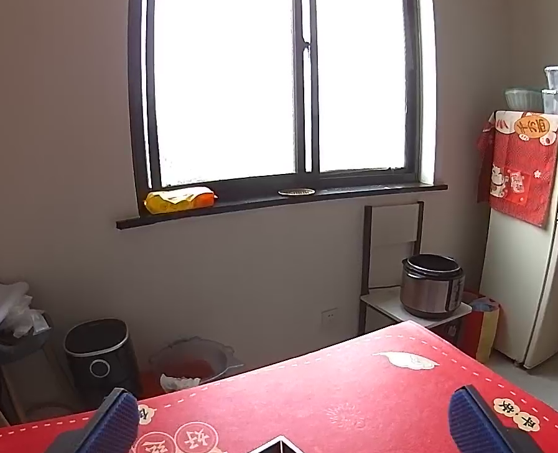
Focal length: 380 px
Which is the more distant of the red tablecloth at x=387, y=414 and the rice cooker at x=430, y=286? Ranking the red tablecloth at x=387, y=414 and the rice cooker at x=430, y=286 by depth, the farther comes out as the rice cooker.
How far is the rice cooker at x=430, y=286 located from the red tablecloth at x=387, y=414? The vector from the rice cooker at x=430, y=286 to the red tablecloth at x=387, y=414 has a length of 0.95 m.
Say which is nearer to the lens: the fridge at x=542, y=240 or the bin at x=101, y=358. When the fridge at x=542, y=240 and the bin at x=101, y=358 are compared by distance to the camera, the closer is the bin.
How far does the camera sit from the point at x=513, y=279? The image puts the point at x=513, y=279 at a depth of 1.74 m.
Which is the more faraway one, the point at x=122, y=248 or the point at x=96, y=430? Of the point at x=122, y=248 and the point at x=96, y=430, the one with the larger depth is the point at x=122, y=248.
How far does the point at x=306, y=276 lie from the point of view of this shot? The point at x=306, y=276 has a depth from the camera of 1.60 m.
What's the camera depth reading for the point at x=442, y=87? The camera depth at the point at x=442, y=87 is 1.75 m.
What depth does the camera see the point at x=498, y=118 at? Measured from the camera, the point at x=498, y=118 is 1.72 m away.
